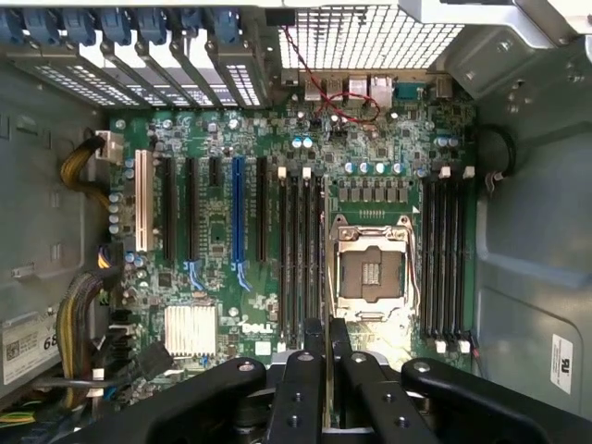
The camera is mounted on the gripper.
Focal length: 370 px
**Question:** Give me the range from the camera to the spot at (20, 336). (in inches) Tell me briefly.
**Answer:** The spot at (20, 336) appears at a camera distance of 9.2 in.

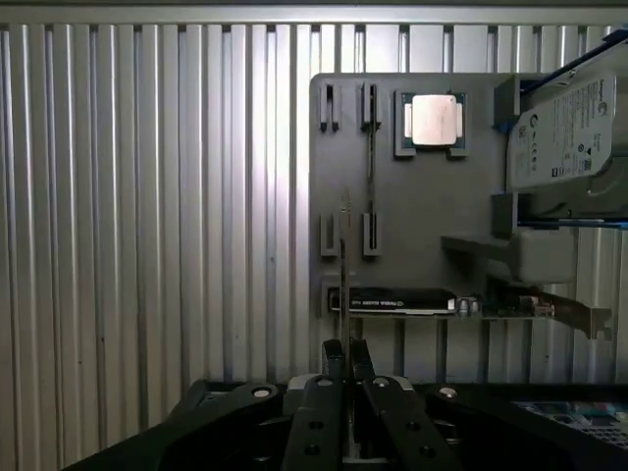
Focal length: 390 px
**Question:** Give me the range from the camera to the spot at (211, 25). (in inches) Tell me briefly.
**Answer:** The spot at (211, 25) appears at a camera distance of 13.5 in.

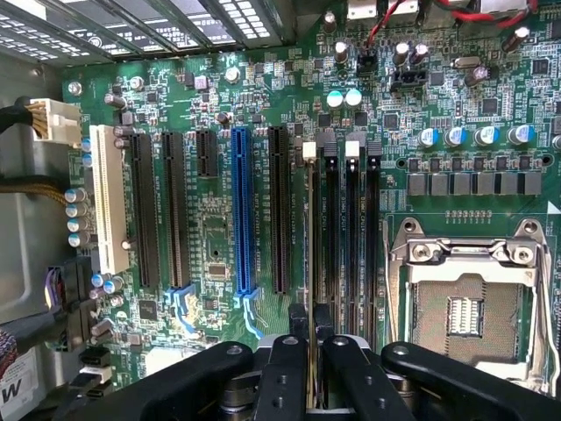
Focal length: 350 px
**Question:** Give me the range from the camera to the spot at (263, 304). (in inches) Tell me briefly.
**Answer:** The spot at (263, 304) appears at a camera distance of 7.9 in.

